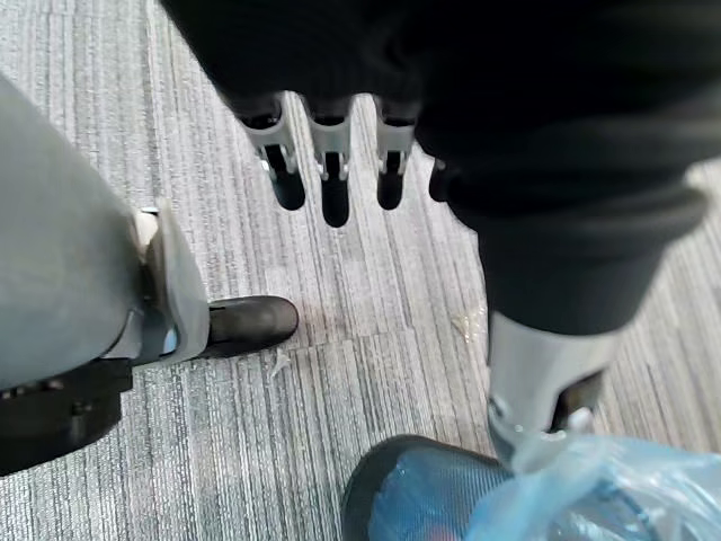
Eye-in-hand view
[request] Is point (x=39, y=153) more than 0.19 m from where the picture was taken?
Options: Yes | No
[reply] No
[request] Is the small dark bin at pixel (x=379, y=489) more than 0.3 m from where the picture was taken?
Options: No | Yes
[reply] Yes
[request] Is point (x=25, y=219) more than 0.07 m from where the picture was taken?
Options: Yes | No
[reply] Yes
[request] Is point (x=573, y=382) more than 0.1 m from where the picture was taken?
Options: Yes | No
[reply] No
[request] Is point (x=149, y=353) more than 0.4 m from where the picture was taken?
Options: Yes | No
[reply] No
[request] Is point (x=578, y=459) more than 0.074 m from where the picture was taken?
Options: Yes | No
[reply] Yes
